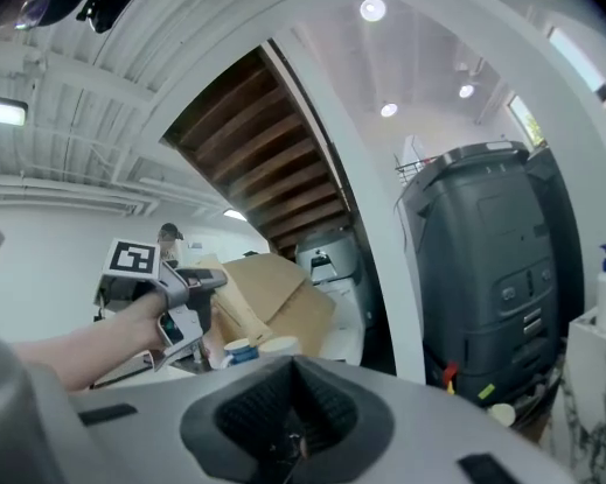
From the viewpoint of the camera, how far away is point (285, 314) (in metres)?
0.573

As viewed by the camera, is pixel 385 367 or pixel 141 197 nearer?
pixel 385 367

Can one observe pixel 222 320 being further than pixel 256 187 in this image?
No

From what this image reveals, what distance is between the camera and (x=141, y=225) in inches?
80.03

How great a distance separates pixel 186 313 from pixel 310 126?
179.4 centimetres

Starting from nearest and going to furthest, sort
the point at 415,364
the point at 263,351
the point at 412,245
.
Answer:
the point at 263,351 → the point at 415,364 → the point at 412,245

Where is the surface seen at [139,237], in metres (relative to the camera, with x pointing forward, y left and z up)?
(1.965, 2.327, 0.141)

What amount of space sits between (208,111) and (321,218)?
175.3 centimetres

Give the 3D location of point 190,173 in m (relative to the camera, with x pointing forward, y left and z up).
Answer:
(1.934, 1.381, 0.899)

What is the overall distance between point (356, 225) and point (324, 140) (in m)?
1.159

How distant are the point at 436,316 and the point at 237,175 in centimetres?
217.2

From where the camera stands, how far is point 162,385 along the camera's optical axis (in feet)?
0.161

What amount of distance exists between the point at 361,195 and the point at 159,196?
2642 millimetres

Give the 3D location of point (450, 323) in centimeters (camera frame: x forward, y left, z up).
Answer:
(49.3, -54.3, -27.9)

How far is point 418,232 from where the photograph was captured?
2.190ft

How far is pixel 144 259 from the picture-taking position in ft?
0.552

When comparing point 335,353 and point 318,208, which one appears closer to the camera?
point 335,353

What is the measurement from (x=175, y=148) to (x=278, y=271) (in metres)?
1.813

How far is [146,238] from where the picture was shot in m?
2.058

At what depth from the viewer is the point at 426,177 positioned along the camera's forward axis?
550 millimetres

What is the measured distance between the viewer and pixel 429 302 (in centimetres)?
63.8

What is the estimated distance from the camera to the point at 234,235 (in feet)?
12.186

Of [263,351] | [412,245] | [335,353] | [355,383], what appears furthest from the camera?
[412,245]
